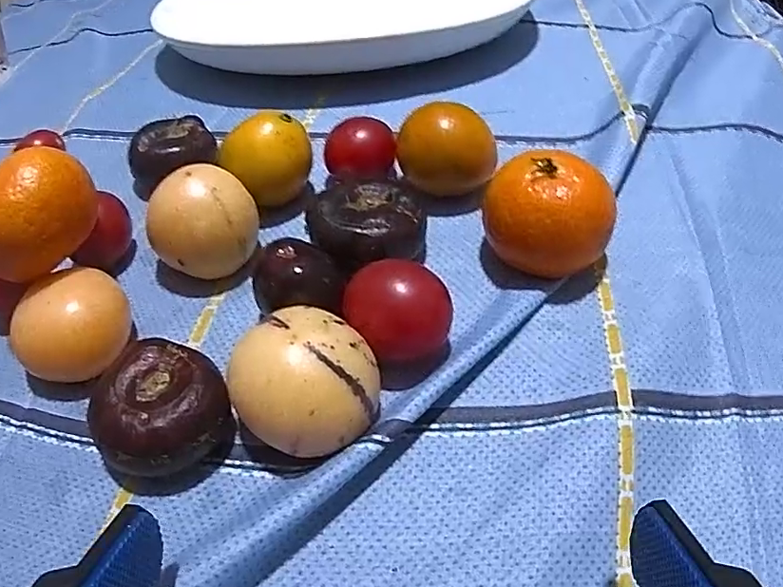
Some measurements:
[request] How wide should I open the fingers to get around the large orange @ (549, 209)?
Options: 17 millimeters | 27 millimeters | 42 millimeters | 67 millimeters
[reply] 42 millimeters
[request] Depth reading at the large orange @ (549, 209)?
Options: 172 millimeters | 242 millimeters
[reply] 172 millimeters
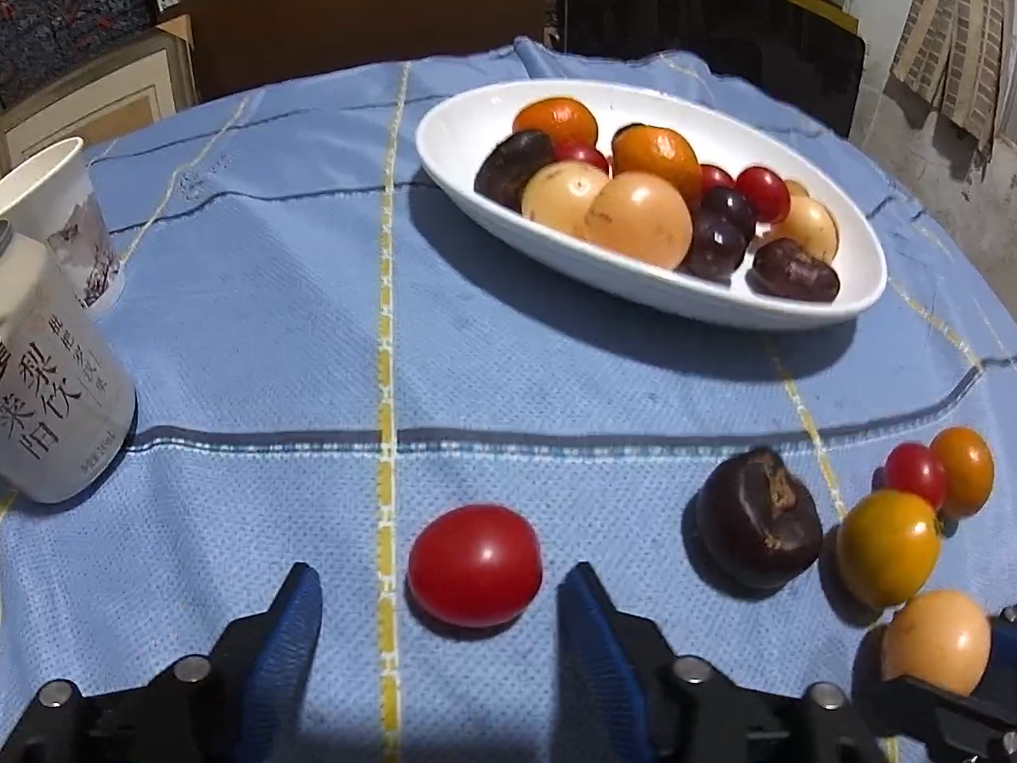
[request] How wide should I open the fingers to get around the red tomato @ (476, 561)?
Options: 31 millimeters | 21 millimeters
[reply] 31 millimeters
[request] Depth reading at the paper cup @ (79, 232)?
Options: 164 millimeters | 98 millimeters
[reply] 164 millimeters
